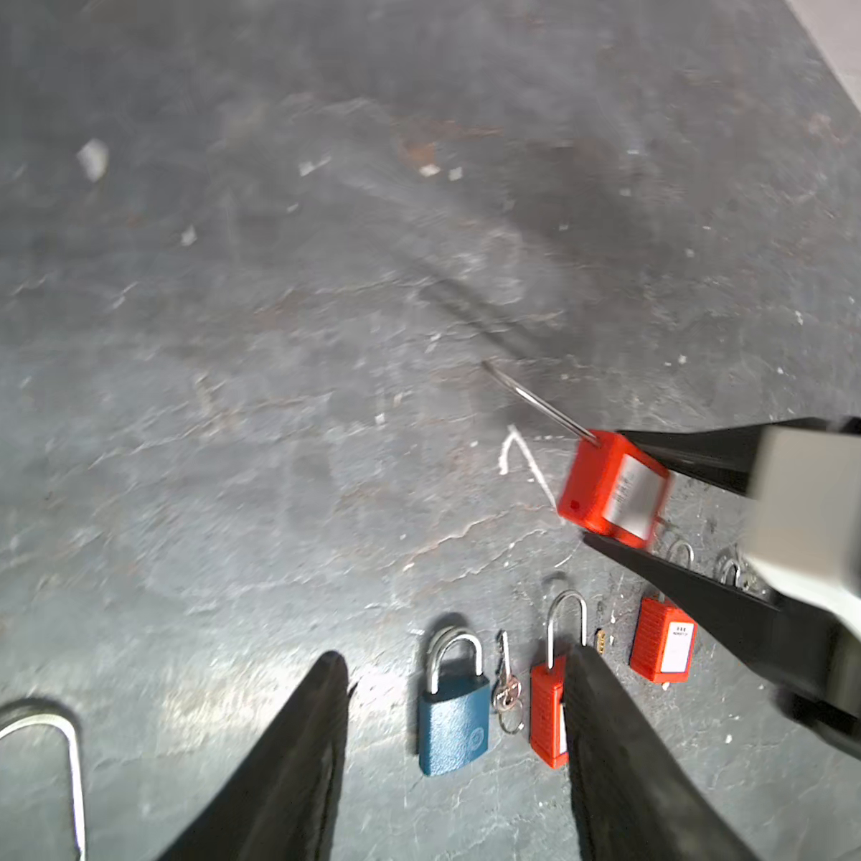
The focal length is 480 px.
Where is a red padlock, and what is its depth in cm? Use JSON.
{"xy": [666, 632], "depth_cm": 31.2}
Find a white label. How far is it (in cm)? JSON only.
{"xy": [638, 488], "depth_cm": 20.5}
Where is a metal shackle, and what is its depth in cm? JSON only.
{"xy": [570, 593], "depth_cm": 29.2}
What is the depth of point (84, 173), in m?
0.162
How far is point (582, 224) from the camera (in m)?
0.282
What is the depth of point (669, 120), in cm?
31.7
